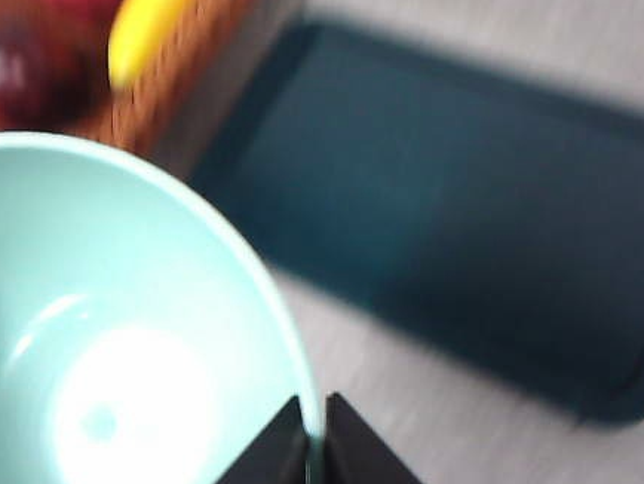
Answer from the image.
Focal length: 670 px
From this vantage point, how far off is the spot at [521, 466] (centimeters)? roughly 30.2 centimeters
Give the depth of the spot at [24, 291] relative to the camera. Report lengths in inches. roughly 6.6 inches
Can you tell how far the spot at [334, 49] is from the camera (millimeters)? roughly 403 millimeters
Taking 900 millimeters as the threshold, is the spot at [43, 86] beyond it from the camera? no
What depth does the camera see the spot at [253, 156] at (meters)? roughly 0.389 meters
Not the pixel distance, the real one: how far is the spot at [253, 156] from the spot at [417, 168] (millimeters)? roughly 96 millimeters
